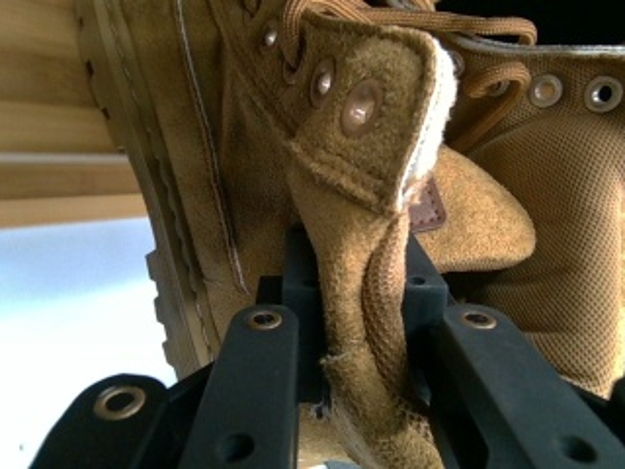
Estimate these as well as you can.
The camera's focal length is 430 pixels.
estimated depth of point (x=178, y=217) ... 15.8 centimeters
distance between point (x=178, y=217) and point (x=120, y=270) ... 23.4 centimeters
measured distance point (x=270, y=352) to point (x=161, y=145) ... 11.1 centimeters
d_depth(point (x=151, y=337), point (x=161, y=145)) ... 21.8 centimeters
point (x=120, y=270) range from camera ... 35.9 centimeters
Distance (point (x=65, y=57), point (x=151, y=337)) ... 26.0 centimeters
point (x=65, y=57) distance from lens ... 17.0 centimeters
